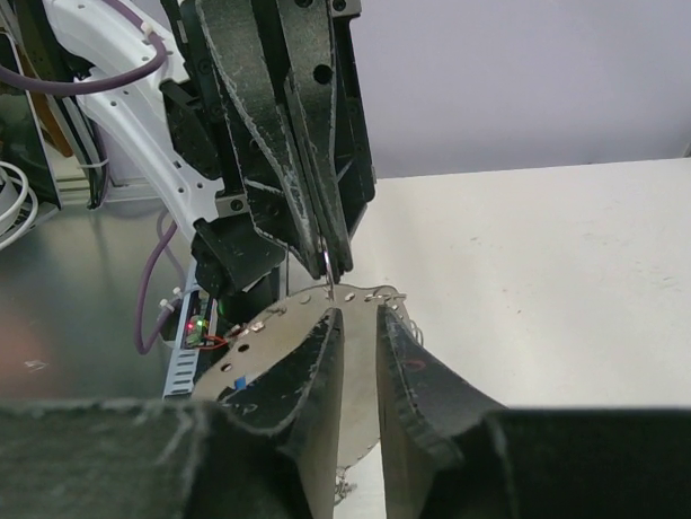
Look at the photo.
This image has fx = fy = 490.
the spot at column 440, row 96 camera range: 73.8 cm
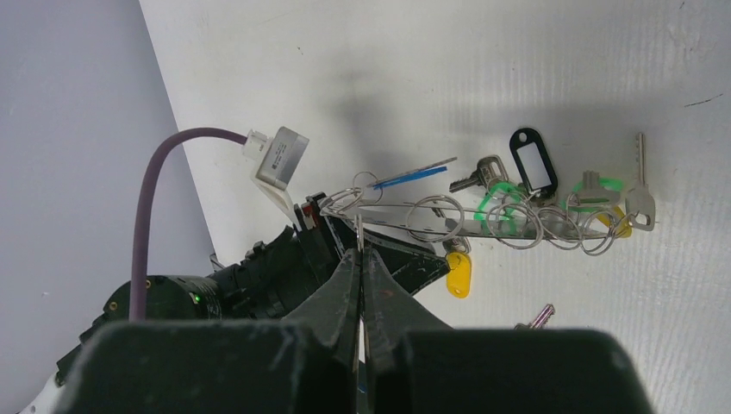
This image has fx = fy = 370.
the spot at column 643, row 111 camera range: 19.9 cm
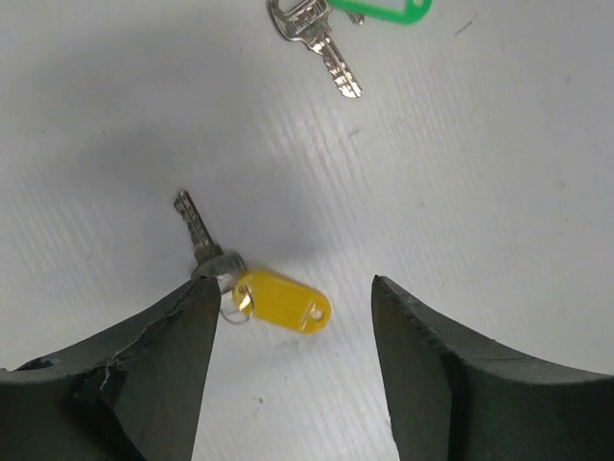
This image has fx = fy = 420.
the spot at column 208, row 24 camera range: 15.0 cm
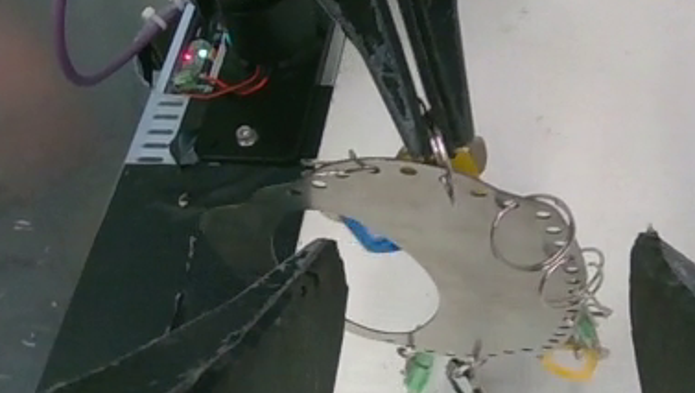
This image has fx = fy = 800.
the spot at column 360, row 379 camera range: 43.9 cm
